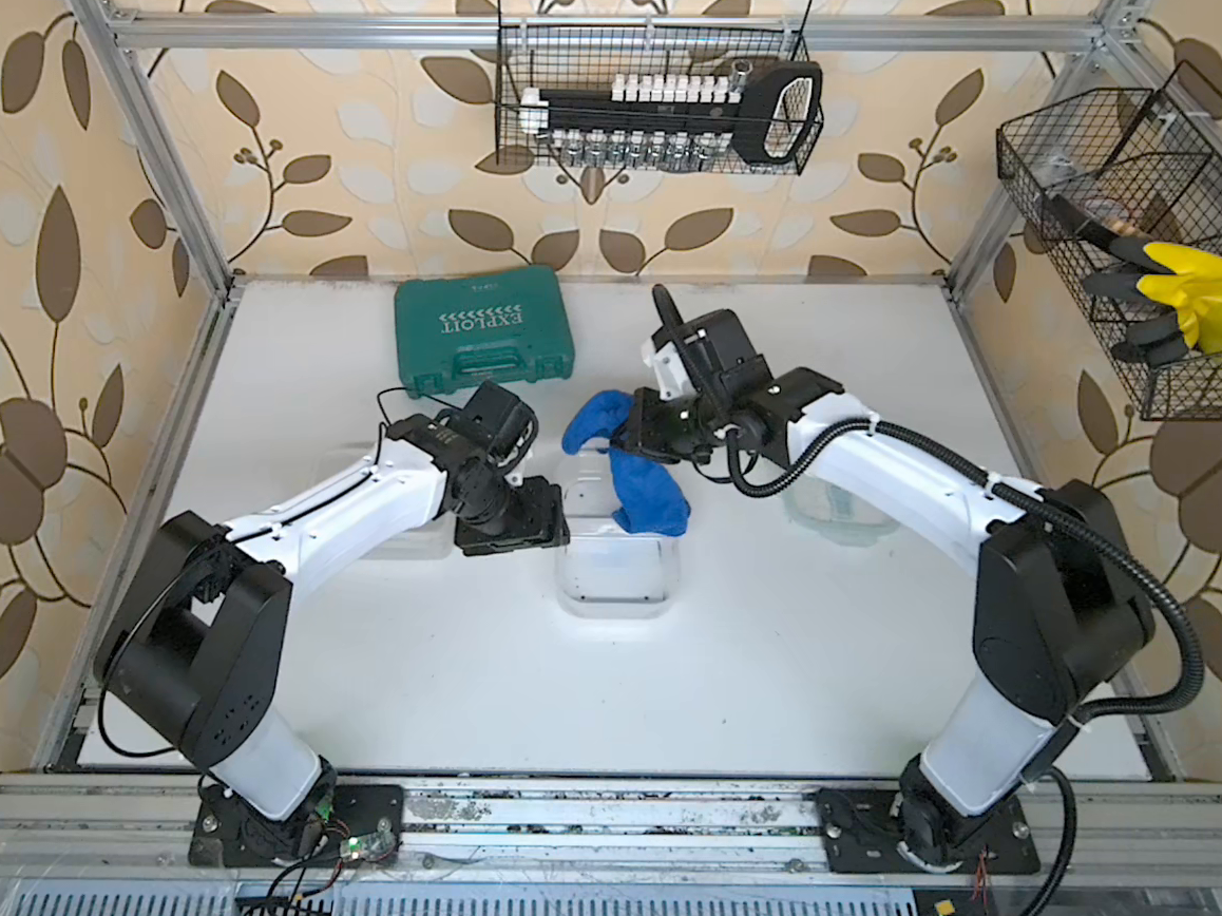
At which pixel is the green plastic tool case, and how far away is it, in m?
(494, 327), 1.102 m
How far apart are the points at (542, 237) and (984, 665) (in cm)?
85.0
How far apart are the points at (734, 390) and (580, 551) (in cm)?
34.4
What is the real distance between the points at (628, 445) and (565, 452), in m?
0.118
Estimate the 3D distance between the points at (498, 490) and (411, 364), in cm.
36.9
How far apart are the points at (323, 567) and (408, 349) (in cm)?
59.8
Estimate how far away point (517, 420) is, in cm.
73.2
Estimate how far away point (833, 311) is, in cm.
119.1
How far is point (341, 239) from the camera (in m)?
1.209
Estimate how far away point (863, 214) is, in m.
1.156
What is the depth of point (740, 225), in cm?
118.7
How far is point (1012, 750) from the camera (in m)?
0.556
